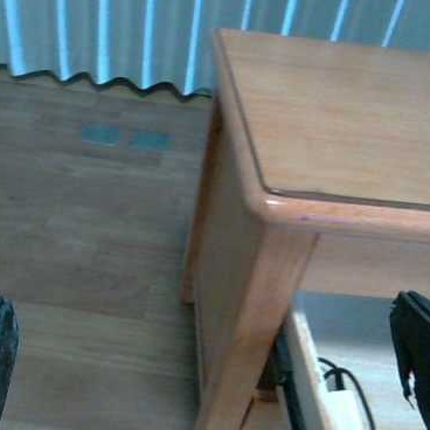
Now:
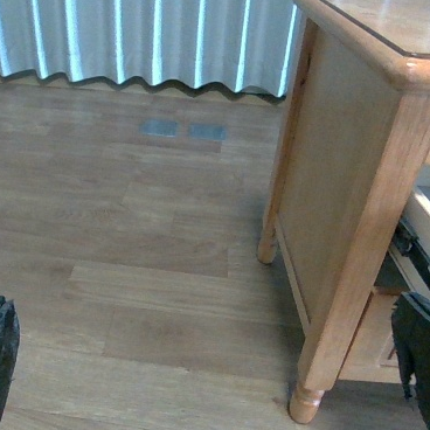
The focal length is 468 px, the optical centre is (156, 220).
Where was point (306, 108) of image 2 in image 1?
[217, 162]
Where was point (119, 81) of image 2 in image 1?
[64, 77]
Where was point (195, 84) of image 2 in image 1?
[143, 85]
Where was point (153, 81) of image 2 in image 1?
[99, 79]
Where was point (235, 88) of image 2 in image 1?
[184, 91]
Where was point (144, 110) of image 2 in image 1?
[87, 112]
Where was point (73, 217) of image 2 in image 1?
out of view
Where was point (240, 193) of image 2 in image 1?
[172, 216]
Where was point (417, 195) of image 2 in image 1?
[296, 314]
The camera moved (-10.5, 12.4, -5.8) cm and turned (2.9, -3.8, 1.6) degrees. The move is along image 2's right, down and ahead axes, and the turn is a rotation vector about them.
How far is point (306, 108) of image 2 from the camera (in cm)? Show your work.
In image 1: (217, 162)
Lens distortion: small
Corrected for the turn = (217, 162) rotated by (-2.9, 3.8, -1.6) degrees = (247, 183)
Shift in y = 183 - 108 = 75 px
Pixels from centre = 183 - 220 = -37 px
Depth = (focal length × move down - pixels from centre × move ahead) / shift = (468 × 12.4 - (-37) × (-5.8)) / 75 = (5803.2 - 214.6) / 75 = 5588.6 / 75 = 74.5 cm
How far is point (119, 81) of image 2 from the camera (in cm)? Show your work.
In image 1: (64, 77)
Lens distortion: small
Corrected for the turn = (64, 77) rotated by (-2.9, 3.8, -1.6) degrees = (93, 106)
Shift in x = 93 - 119 = -26 px
Pixels from centre = 93 - 156 = -63 px
Depth = (focal length × move right - pixels from centre × move ahead) / shift = (468 × (-10.5) - (-63) × (-5.8)) / (-26) = (-4914 - 365.4) / (-26) = -5279.4 / (-26) = 203.1 cm
